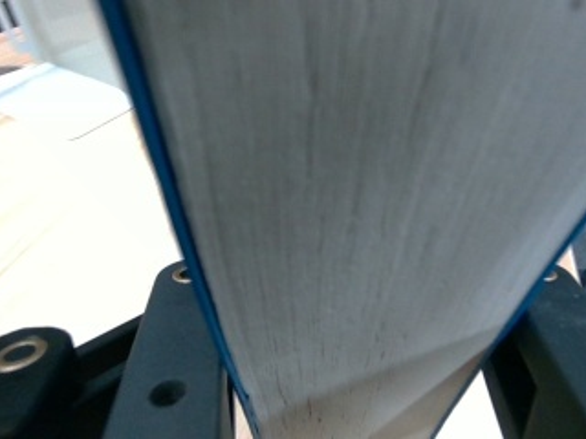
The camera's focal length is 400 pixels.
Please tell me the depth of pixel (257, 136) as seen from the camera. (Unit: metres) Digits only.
0.038
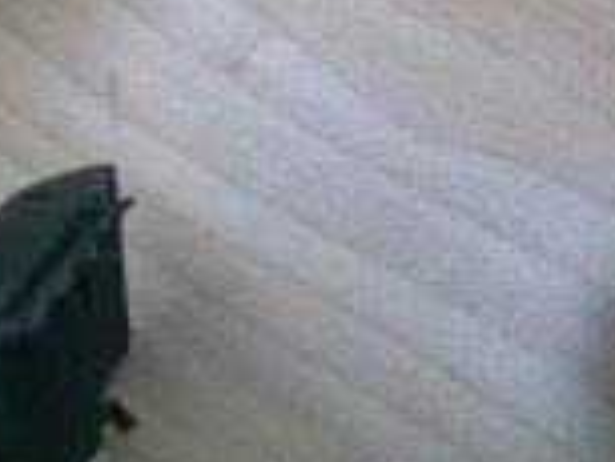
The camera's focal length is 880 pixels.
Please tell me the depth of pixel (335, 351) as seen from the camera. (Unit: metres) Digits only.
0.106
